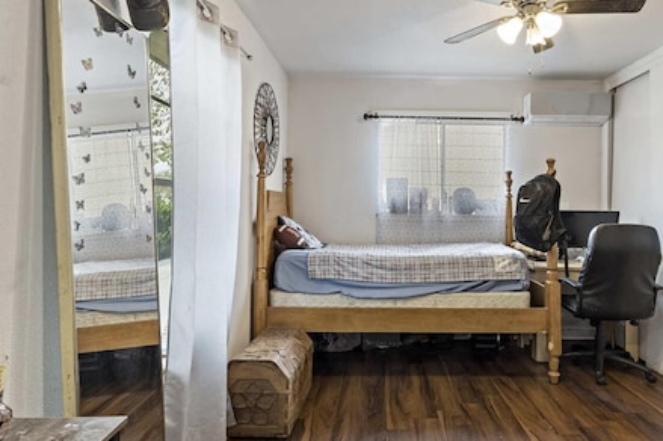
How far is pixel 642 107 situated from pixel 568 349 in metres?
2.12

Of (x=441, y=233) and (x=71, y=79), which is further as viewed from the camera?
(x=441, y=233)

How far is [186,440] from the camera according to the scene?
2.02m

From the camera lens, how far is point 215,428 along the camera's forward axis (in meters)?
2.11

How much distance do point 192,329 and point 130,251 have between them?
545 mm

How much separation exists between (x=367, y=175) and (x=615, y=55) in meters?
2.31

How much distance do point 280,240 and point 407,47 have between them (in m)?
1.73

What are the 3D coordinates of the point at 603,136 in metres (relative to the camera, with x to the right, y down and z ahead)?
(2.62, -0.81, 4.14)

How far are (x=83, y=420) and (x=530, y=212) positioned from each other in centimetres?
280

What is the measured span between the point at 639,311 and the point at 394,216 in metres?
2.18

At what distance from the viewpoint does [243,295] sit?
9.67 feet

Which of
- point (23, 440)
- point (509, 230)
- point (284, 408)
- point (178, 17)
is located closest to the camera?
point (23, 440)

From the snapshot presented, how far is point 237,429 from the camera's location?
2420 mm

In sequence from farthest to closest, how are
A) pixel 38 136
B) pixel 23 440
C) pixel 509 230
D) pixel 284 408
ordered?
pixel 509 230 > pixel 284 408 > pixel 38 136 > pixel 23 440

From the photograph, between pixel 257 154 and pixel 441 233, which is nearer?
pixel 257 154

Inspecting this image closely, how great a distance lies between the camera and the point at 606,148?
4.09 m

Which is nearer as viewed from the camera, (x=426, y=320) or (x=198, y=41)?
(x=198, y=41)

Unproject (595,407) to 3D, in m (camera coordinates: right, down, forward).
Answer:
(1.59, 1.13, 2.57)

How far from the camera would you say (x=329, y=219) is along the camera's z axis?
4.42 m

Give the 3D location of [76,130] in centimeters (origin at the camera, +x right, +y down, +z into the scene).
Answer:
(-67, -24, 133)

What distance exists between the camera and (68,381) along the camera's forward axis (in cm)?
127

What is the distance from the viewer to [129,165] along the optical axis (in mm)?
1552

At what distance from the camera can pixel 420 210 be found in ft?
14.0
